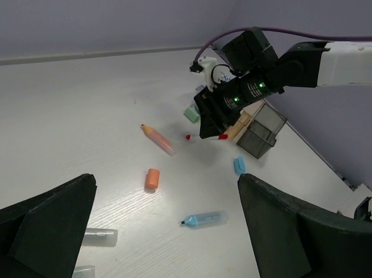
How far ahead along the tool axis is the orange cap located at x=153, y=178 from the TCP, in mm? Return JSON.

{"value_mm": 179}

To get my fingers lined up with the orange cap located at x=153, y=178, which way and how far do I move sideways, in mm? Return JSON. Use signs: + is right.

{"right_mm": -38}

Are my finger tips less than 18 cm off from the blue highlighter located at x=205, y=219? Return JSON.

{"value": false}

